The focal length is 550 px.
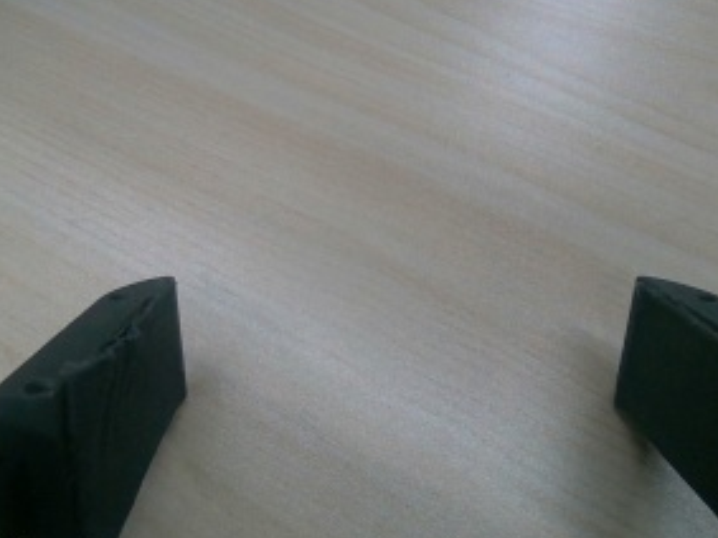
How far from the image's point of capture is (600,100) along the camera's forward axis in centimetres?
17.3

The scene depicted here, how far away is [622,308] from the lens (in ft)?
0.458

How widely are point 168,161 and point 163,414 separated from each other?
0.297ft

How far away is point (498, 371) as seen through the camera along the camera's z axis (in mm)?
132

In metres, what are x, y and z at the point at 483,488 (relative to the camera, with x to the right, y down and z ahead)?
(0.027, 0.048, 0.120)

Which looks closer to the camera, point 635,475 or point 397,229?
point 635,475

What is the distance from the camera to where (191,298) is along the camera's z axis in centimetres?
13.9

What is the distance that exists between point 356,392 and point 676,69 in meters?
0.149

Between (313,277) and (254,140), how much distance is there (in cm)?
4.9

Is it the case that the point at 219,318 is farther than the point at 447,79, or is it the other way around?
the point at 447,79

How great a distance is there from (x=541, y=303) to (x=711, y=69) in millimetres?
108

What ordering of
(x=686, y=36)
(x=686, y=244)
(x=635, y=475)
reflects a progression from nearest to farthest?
(x=635, y=475), (x=686, y=244), (x=686, y=36)

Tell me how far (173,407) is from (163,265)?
5.3 centimetres

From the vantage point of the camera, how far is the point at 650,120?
0.555 ft

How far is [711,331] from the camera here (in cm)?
7.6

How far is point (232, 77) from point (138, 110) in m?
0.031

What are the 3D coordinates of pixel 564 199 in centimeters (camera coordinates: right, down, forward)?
(5.7, -2.0, 15.5)

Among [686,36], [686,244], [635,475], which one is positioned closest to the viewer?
[635,475]

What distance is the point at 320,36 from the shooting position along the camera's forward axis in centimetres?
18.4

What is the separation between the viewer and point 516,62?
180mm

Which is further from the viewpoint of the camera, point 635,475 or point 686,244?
point 686,244

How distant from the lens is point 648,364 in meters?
0.090

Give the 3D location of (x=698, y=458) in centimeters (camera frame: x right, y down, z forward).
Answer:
(4.9, 2.7, 8.0)
